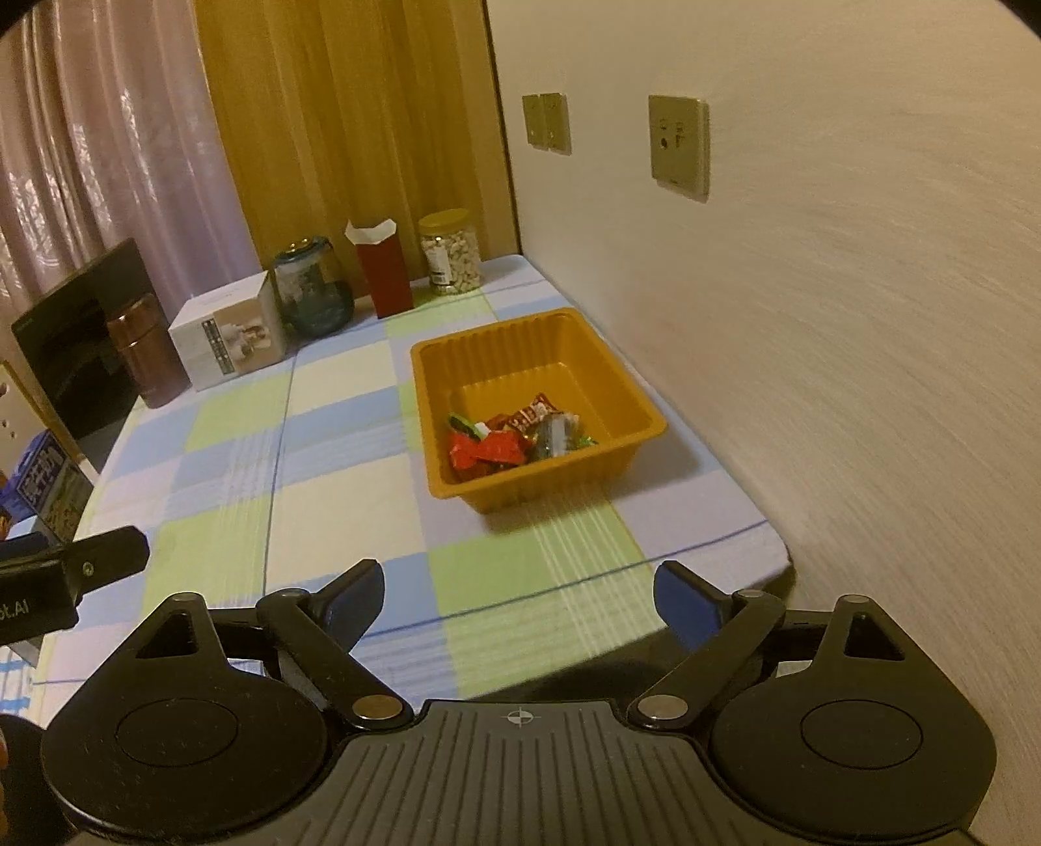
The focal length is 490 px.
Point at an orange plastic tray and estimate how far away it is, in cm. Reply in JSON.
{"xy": [486, 371], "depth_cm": 62.1}
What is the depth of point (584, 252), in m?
0.650
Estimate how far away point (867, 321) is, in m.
0.240
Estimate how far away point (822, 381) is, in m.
0.299
